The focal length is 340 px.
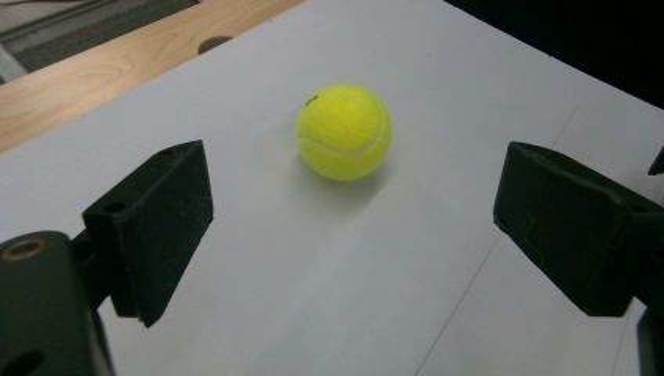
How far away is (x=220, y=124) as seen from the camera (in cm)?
27.3

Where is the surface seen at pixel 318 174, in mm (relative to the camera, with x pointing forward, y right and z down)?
(257, -9, -10)

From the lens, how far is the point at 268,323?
0.635 ft

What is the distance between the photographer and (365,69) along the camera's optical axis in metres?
0.335

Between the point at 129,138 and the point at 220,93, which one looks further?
the point at 220,93

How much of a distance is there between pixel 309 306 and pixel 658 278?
16.7 centimetres

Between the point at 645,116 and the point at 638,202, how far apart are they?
38.5 centimetres

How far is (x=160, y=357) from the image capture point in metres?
0.177

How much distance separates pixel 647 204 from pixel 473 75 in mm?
321

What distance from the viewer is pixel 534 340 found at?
0.678 feet

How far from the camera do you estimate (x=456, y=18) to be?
0.404 meters

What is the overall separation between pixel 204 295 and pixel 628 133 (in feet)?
1.309

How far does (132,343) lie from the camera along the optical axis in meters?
0.179

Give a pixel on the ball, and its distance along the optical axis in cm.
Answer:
(345, 132), 20.7 cm

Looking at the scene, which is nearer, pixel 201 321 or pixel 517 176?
pixel 517 176

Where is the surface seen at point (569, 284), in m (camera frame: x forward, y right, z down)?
(0.074, 0.053, 0.021)

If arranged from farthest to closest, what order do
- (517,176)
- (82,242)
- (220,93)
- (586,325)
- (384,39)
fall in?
(384,39) > (220,93) > (586,325) > (517,176) > (82,242)

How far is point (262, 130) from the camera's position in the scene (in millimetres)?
275
